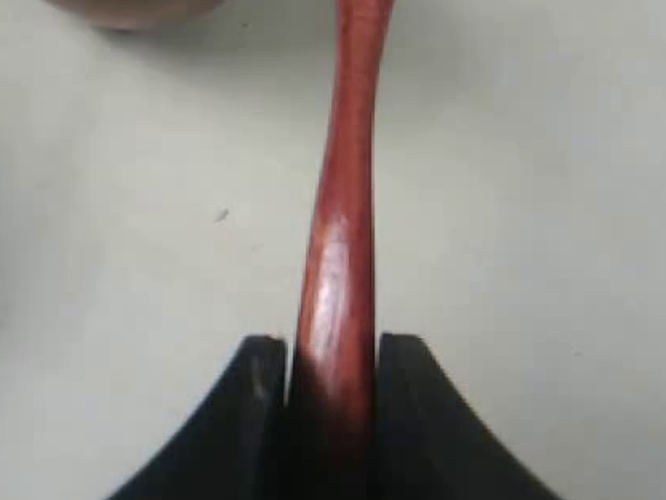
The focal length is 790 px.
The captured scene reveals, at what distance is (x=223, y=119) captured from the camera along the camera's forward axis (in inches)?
9.66

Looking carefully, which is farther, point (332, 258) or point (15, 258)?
point (15, 258)

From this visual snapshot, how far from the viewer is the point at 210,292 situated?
0.815ft

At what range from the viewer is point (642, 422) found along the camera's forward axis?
338 millimetres

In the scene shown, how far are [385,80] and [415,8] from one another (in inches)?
1.15

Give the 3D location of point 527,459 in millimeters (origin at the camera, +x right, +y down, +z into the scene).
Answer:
(75, 80, 312)

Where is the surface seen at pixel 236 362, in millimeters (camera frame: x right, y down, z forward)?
(-13, 15, 106)

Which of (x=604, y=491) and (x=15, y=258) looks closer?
(x=15, y=258)

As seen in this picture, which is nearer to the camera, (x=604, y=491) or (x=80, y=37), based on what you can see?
(x=80, y=37)

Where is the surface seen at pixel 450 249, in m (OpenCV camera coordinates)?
(0.043, 0.000, 0.288)

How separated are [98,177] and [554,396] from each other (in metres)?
0.194

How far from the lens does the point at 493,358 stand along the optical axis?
30.1 centimetres

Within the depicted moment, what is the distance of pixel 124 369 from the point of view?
9.38 inches

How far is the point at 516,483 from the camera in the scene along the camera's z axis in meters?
0.080

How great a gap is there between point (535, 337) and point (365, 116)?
0.705ft

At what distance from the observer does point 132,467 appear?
0.793 ft

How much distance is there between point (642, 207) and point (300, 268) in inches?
6.25

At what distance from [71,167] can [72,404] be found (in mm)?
68

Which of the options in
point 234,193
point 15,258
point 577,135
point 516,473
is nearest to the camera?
point 516,473

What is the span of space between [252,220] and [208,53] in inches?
2.13

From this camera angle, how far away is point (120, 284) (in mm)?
236

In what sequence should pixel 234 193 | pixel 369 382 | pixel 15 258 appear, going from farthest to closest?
1. pixel 234 193
2. pixel 15 258
3. pixel 369 382

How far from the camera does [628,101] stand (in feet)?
1.061
